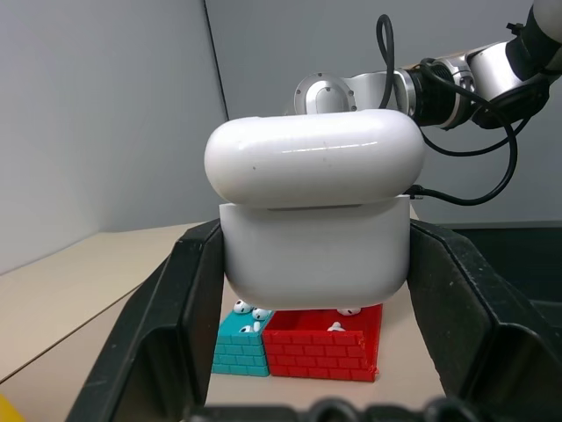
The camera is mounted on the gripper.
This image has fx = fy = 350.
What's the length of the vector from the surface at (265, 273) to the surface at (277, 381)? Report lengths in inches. 6.7 in.
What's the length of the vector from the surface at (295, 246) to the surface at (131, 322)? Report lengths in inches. 1.6 in.
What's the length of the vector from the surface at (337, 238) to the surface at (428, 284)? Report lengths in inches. 0.9 in.
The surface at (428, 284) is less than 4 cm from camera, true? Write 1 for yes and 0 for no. 0
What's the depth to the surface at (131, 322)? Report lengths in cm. 6.2 cm.
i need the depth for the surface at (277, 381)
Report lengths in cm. 23.0 cm.
